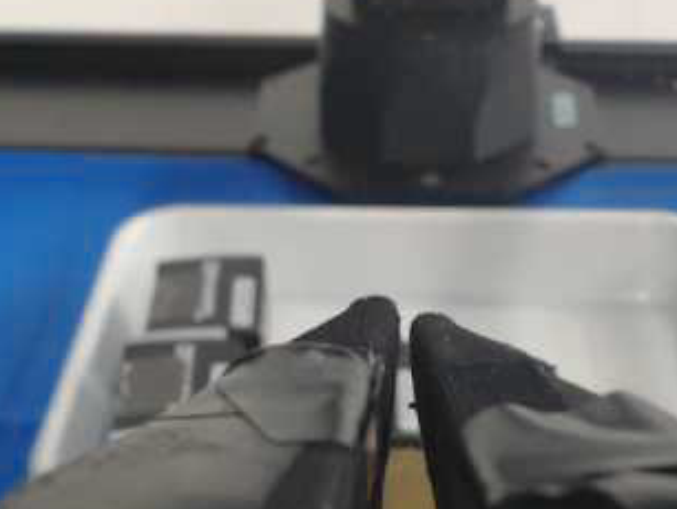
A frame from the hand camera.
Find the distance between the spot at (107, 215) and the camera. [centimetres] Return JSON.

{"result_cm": 72.8}

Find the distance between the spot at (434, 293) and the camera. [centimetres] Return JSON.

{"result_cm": 67.0}

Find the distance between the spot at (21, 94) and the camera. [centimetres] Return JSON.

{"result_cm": 85.4}

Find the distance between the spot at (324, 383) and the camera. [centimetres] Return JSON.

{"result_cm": 9.6}

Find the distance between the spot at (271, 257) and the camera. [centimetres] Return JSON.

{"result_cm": 65.8}

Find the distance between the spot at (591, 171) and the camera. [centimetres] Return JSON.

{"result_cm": 76.2}

